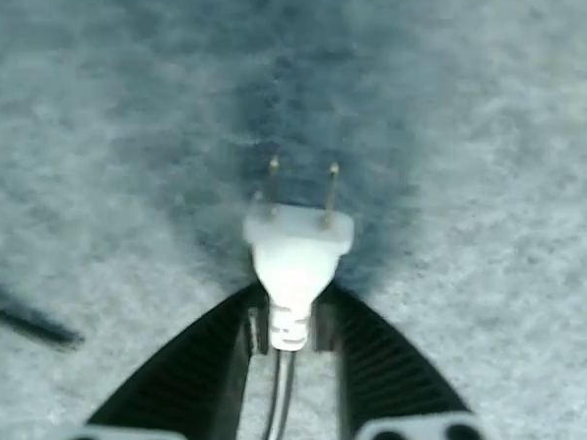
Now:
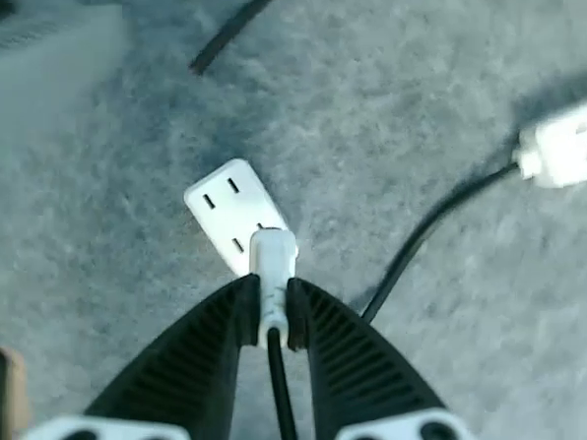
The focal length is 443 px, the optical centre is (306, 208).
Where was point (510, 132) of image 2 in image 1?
out of view
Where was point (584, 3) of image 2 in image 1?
out of view
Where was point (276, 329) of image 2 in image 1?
moved
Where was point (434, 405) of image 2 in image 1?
on the gripper
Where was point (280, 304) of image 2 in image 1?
moved
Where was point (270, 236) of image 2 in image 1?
moved
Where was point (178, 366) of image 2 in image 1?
on the gripper
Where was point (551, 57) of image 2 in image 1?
out of view
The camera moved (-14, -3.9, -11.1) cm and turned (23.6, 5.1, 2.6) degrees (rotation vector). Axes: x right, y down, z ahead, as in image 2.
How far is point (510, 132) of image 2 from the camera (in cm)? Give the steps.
Match in image 1: out of view, so can't triangulate
Estimated depth ≈ 20.1 cm
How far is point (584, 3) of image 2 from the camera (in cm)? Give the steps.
Match in image 1: out of view, so can't triangulate
Estimated depth ≈ 20.1 cm
